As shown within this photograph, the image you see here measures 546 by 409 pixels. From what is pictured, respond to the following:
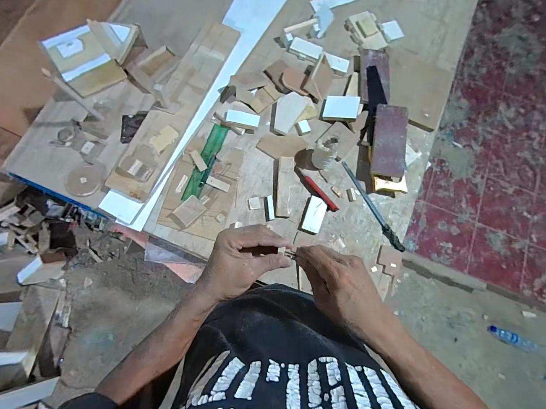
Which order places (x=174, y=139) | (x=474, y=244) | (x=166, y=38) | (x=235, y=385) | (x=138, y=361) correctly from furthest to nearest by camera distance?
(x=474, y=244) > (x=166, y=38) > (x=174, y=139) > (x=138, y=361) > (x=235, y=385)

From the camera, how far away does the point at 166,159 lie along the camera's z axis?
668 mm

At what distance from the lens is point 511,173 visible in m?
1.400

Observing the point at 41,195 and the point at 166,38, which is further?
the point at 41,195

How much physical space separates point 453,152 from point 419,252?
0.628m

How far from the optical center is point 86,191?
0.664 metres

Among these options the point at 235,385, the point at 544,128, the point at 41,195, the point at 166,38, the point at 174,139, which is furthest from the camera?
the point at 544,128

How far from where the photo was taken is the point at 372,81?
757 millimetres

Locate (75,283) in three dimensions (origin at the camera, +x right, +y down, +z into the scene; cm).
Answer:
(-103.0, 40.9, 125.5)

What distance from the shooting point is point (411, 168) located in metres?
0.747

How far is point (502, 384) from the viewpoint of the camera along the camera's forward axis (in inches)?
51.48

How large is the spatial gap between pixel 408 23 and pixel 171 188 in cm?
97.9

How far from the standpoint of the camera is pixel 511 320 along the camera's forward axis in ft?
4.408

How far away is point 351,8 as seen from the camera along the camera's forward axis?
0.843 meters

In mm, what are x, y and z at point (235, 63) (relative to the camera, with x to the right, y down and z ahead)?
(-115, -437, 744)

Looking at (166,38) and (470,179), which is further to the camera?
(470,179)

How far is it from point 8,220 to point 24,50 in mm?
711

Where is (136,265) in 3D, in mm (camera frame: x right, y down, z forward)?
(-742, 332, 1308)

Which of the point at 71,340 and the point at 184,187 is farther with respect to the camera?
the point at 71,340

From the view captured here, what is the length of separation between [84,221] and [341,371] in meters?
1.518

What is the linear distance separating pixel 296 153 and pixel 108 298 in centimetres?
126.2

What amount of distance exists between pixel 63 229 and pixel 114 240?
0.806ft

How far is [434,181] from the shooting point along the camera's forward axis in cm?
137.5
